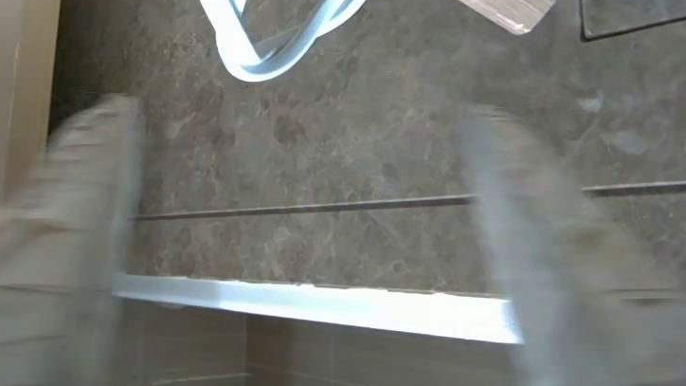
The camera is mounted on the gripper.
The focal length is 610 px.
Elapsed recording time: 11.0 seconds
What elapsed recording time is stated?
The stated elapsed recording time is 11.0 seconds.

Estimate the distance from the camera to point (568, 132).
14.5 inches

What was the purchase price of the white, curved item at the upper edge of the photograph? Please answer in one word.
Unknown

What is the distance between the camera and point (168, 229)?
23.9 inches

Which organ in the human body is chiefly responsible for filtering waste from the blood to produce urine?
The kidney

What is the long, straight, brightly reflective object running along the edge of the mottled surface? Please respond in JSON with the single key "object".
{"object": "edge trim strip"}

camera to point (147, 101) longer than camera to point (348, 385)? Write 1 for yes and 0 for no.
0

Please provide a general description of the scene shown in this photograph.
The photograph shows a mottled brown-grey tiled surface with dark joints, viewed between two blurred gripper fingers. A pale, curved loop-shaped item and part of a beige object are visible along the upper edge. More brownish tiling appears along the lower part of the view.

What's the range from the camera to the point at pixel (684, 103)?
13.1 inches

